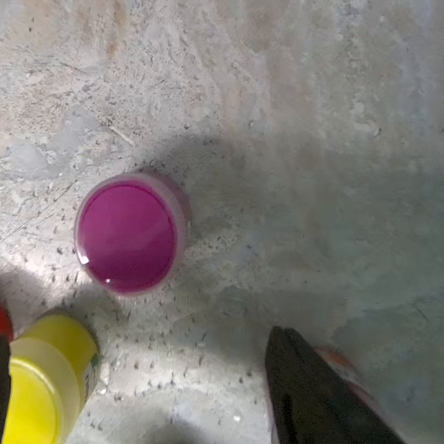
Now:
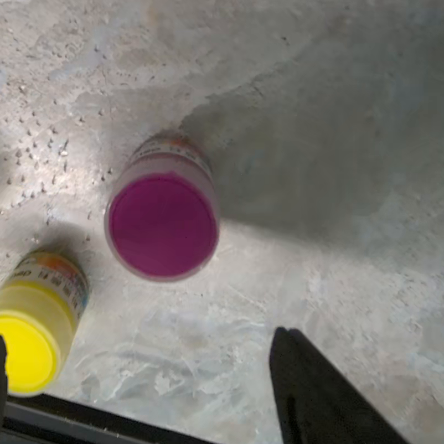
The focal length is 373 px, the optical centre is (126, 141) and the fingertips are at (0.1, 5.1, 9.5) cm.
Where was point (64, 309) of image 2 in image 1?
out of view
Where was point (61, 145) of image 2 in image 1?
[199, 336]
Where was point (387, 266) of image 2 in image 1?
out of view
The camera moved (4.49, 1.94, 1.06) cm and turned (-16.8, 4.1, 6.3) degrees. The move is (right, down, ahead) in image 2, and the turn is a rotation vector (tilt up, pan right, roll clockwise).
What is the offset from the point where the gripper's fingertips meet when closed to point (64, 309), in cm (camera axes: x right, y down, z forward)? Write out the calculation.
Match in image 1: out of view, so can't triangulate
Depth by eye ≈ 13.0 cm
Right of the camera ≈ -2.2 cm
Down from the camera ≈ 5.5 cm
Offset = (right, down, depth) − fingertips = (-2.2, 5.5, 13.0) − (0.1, 5.1, 9.5) = (-2.3, 0.4, 3.5) cm
Between the fingers? no
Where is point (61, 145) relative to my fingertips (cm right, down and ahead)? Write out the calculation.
Match in image 1: (199, 336)
Lens distortion: small
Corrected for the turn = (199, 336) rotated by (16.8, -4.1, -6.3) degrees = (179, 204)
Disparity in x = 179 − 61 = 118 px
Pixels from centre = 179 − 126 = 53 px
Depth = (focal length × move right − pixels from centre × move ahead) ÷ disparity = (373 × 4.49 − 53 × 1.06) ÷ 118 = (1674.77 − 56.18) ÷ 118 = 1618.59 ÷ 118 = 13.7 cm
Right of the camera = (x − centre x) × depth ÷ focal length = (61 − 126) × 13.7 ÷ 373 = -2.4 cm
Down from the camera = (y − centre y) × depth ÷ focal length = (145 − 141) × 13.7 ÷ 373 = 0.1 cm
Offset = (right, down, depth) − fingertips = (-2.4, 0.1, 13.7) − (0.1, 5.1, 9.5) = (-2.5, -5.0, 4.2) cm
Between the fingers? no
